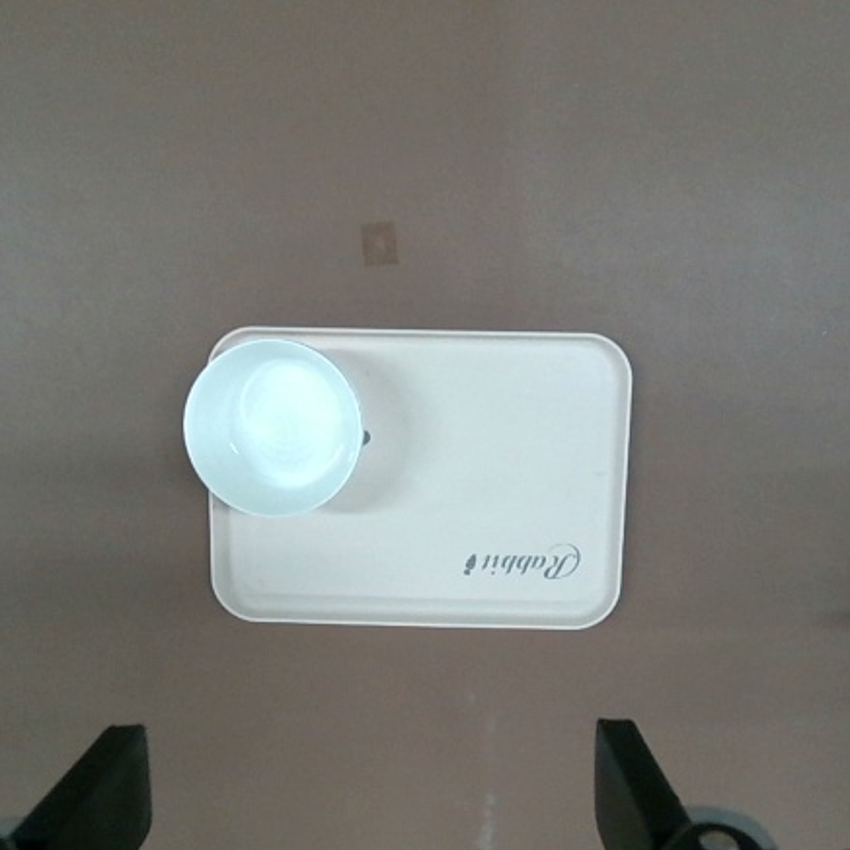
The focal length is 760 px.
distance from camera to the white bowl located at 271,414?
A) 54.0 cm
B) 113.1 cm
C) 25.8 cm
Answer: A)
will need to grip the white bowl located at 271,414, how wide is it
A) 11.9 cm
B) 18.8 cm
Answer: A)
